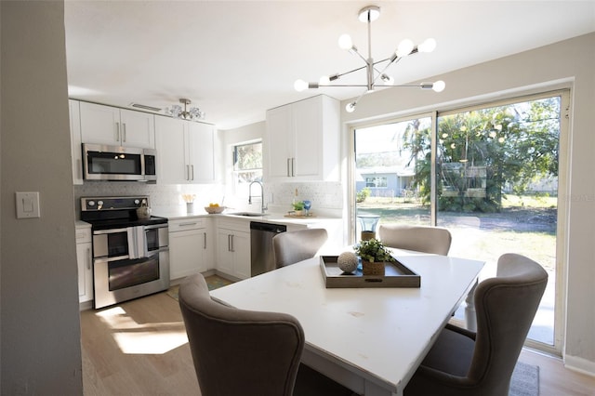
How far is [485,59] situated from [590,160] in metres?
1.03

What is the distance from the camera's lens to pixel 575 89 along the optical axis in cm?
193

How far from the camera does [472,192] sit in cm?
251

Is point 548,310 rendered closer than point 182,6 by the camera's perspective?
No

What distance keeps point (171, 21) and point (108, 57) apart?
2.62 ft

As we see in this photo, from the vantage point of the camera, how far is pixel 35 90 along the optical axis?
1.25 m

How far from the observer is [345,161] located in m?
3.33

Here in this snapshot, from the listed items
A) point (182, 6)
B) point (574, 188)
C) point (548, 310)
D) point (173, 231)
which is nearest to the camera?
point (182, 6)

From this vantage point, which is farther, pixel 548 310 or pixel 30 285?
pixel 548 310

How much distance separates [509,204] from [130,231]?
3613 mm

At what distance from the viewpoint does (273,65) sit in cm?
235

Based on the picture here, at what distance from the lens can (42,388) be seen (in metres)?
1.29

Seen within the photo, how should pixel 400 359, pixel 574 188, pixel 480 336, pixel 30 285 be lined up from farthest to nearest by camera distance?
pixel 574 188
pixel 30 285
pixel 480 336
pixel 400 359

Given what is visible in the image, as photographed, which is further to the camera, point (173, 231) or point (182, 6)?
point (173, 231)

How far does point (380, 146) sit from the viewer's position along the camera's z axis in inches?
123

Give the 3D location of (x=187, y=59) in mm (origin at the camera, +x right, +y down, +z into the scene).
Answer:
(-852, -1074, 2211)

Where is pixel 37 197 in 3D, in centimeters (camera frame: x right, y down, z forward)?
(-114, 0, 126)

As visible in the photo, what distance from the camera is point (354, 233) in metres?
3.38

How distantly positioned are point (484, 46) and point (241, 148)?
11.4ft

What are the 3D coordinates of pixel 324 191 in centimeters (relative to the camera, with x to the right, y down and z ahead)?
(34, -9, 351)

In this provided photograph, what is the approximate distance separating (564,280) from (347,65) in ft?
7.54

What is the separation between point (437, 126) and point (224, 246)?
2.87 meters

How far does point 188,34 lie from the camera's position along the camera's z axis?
187 cm
